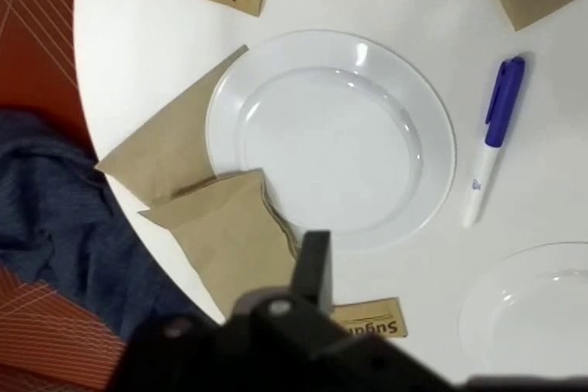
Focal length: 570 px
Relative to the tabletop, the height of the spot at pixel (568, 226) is 0.0 cm.
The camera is 37.5 cm above the tabletop.
